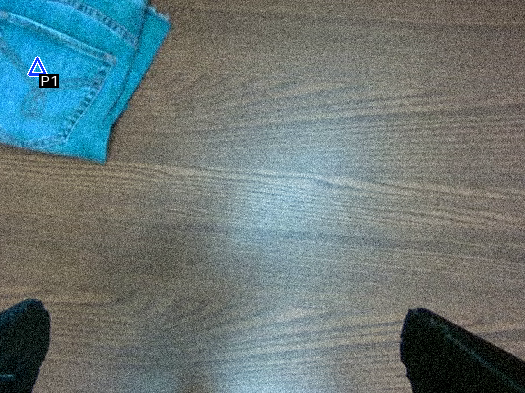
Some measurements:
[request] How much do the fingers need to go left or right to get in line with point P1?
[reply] Roughly 21.5 cm to the left.
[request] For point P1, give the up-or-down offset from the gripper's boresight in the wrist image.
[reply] Offset is 1.2 cm up.
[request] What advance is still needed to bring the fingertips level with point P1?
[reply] Roughly 36.5 cm ahead of the tips.
